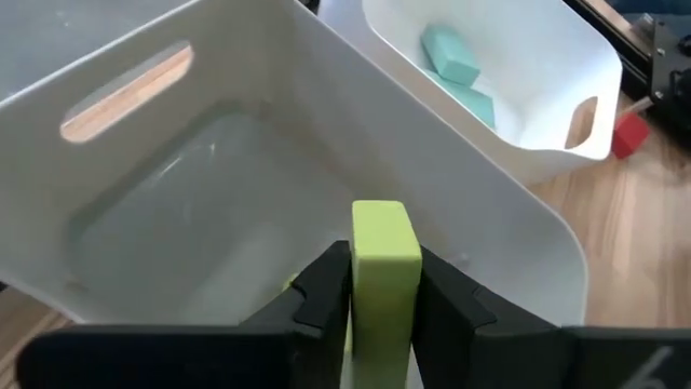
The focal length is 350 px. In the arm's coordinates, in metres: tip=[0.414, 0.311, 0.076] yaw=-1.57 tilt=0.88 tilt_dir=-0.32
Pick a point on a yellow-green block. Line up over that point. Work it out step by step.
Yellow-green block: at (385, 271)
Where the gripper would land: (380, 258)
Offset right in the image: about -0.011 m
Offset up in the image: about -0.012 m
Image right, in the arm's axes = (cos(yaw), sin(yaw)) = (cos(-1.57), sin(-1.57)) = (0.001, -1.000)
Image up, in the arm's axes = (-sin(yaw), cos(yaw)) = (1.000, 0.001)
Move = offset right * image right + offset up * image up = -0.011 * (0.001, -1.000) + (-0.012) * (1.000, 0.001) = (-0.012, 0.011) m
New position = tip + move = (0.414, 0.311) + (-0.012, 0.011) = (0.402, 0.322) m
Length of the move = sqrt((-0.012)^2 + 0.011^2) = 0.016 m
Lined up before the move (within 0.02 m)? 0.016 < 0.02, so yes
